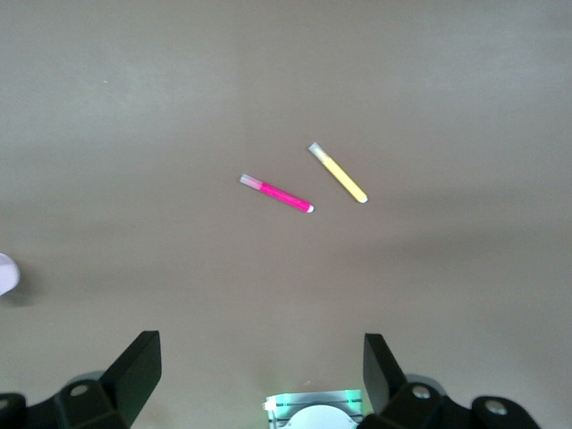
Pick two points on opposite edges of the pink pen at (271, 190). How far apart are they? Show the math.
True span ~ 13.6 cm
Opposite edges: (241, 176), (313, 210)
Span in pixels = sqrt((313 - 241)**2 + (210 - 176)**2) = 80 px
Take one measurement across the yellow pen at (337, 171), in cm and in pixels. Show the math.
True span ~ 13.2 cm
Opposite edges: (311, 144), (365, 201)
Span in pixels = sqrt((365 - 311)**2 + (201 - 144)**2) = 79 px
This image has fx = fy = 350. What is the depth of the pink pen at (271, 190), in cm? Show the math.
Depth = focal length * true span / span in pixels = 350 * 13.6 / 80 = 59.5 cm
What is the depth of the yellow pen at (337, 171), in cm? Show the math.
Depth = focal length * true span / span in pixels = 350 * 13.2 / 79 = 58.5 cm
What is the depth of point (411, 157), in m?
0.58
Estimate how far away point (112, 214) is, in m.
0.61
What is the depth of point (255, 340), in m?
0.67
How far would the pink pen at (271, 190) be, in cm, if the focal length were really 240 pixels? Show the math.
Depth = focal length * true span / span in pixels = 240 * 13.6 / 80 = 40.8 cm
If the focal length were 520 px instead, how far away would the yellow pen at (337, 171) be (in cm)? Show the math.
Depth = focal length * true span / span in pixels = 520 * 13.2 / 79 = 86.9 cm
